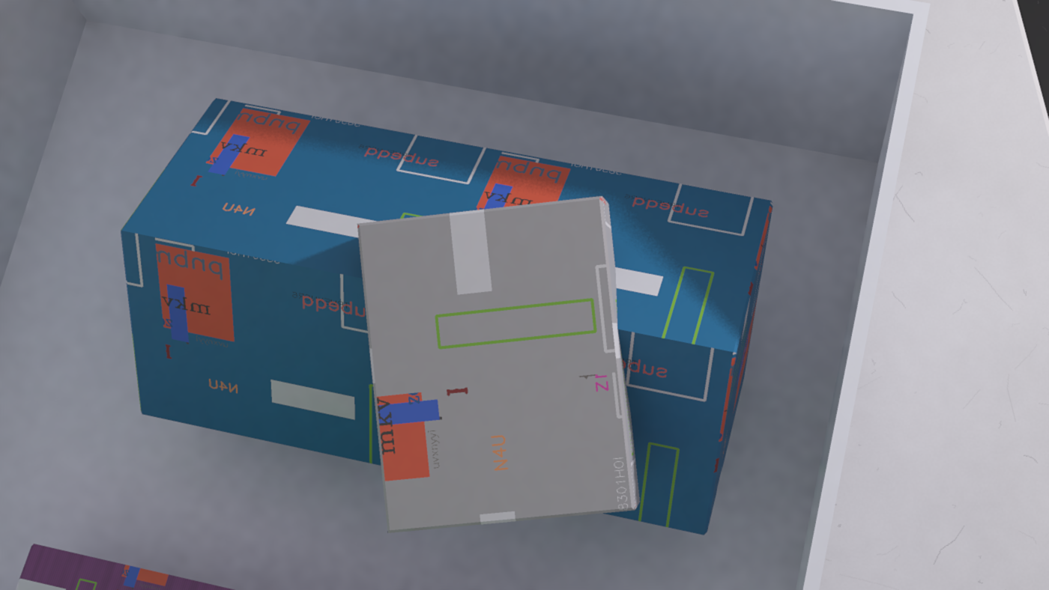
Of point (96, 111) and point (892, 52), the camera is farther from point (96, 111).
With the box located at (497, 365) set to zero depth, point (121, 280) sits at 13.5 centimeters.
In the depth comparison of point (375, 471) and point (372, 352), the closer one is point (372, 352).
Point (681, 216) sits 55.7 centimeters from the camera.
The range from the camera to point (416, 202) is 55.5 centimeters.
